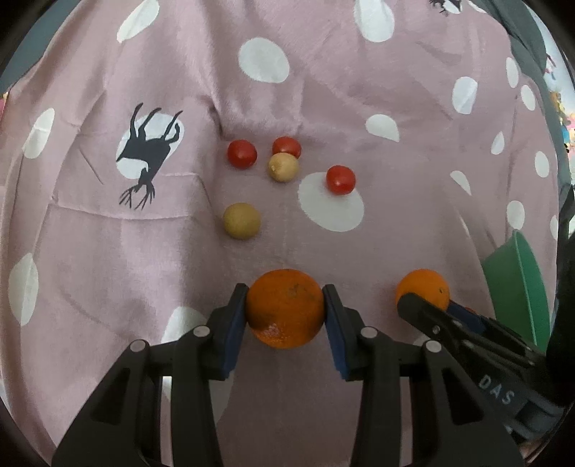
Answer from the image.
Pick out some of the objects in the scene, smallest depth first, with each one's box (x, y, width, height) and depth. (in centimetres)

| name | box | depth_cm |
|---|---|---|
| red cherry tomato | [227, 140, 30, 29] | 18.2 |
| red cherry tomato | [326, 165, 30, 30] | 19.5 |
| red cherry tomato | [272, 136, 30, 22] | 19.8 |

